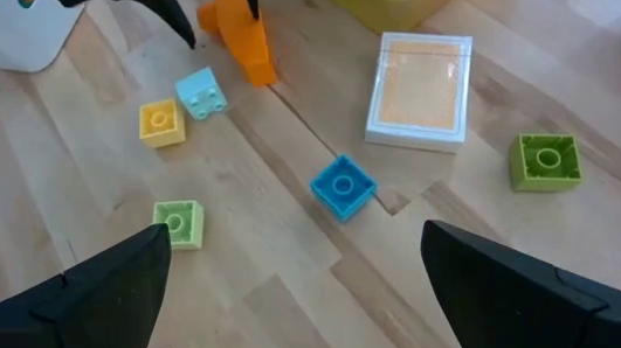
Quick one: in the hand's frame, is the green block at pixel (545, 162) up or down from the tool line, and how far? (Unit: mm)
20 mm down

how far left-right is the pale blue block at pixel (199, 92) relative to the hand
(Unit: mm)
66 mm left

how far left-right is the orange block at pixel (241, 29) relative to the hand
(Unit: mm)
34 mm left

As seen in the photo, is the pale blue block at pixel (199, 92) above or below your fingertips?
above

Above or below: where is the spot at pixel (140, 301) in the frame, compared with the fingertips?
below

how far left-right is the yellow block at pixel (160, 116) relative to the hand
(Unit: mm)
100 mm left

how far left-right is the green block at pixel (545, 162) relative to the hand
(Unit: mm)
167 mm right

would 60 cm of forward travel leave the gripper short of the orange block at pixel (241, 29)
no

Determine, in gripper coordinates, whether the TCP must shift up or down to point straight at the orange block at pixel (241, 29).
up

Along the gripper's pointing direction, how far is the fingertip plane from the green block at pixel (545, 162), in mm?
approximately 135 mm

